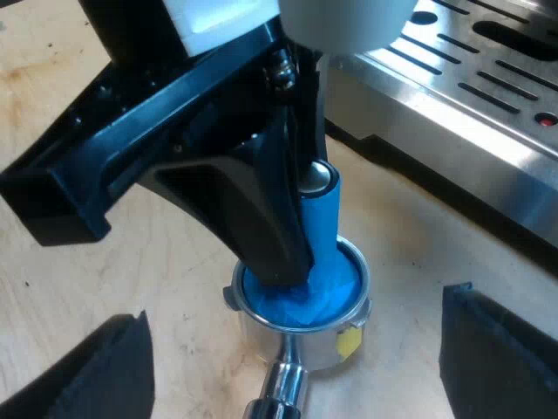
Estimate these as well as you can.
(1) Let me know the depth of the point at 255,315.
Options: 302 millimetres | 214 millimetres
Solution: 214 millimetres
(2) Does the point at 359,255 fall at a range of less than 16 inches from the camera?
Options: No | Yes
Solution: Yes
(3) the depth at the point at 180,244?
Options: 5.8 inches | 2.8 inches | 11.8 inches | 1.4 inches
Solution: 11.8 inches
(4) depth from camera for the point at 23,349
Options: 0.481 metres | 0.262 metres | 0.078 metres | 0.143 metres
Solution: 0.262 metres
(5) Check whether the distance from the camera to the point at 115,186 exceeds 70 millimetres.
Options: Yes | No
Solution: Yes
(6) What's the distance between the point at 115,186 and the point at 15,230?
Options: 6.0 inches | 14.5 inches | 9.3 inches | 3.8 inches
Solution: 9.3 inches
